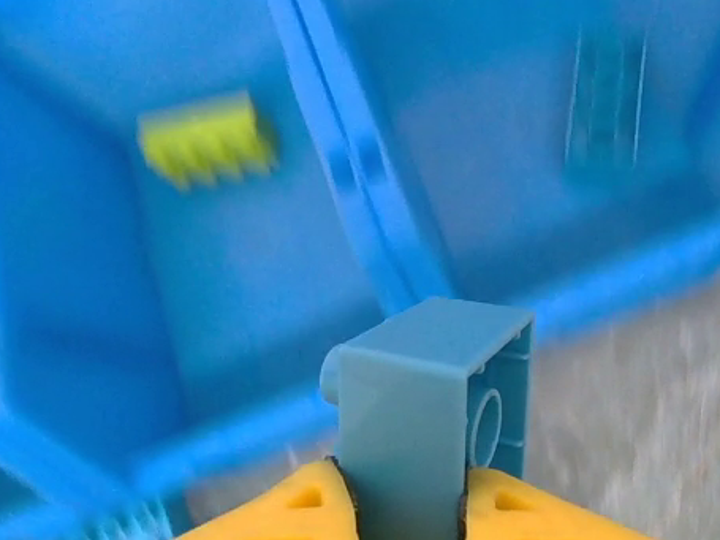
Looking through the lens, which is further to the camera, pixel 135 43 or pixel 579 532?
pixel 135 43

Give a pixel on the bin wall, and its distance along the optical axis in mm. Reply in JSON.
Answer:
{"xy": [339, 148], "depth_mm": 211}

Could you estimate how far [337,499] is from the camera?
0.262 feet

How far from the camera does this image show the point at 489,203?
0.305m

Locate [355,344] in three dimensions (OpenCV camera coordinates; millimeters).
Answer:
(-1, 10, 85)

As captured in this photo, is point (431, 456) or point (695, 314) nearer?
point (431, 456)

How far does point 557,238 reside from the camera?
0.291 m

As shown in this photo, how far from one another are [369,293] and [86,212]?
14.4 cm

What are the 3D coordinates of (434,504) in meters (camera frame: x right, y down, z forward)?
(0.010, 0.031, 0.081)

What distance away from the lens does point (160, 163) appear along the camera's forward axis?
0.338m

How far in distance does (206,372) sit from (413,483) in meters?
0.258

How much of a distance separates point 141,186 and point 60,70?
2.81 inches

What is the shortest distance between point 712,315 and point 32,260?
0.959 feet

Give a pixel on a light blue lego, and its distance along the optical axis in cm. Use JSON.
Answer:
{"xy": [416, 417], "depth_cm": 7.9}

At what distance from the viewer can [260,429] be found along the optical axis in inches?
9.91

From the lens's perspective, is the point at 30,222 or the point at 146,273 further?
the point at 146,273

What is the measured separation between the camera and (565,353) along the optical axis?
27.8cm

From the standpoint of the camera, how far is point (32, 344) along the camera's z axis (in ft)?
0.801

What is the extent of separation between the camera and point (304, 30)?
232 millimetres
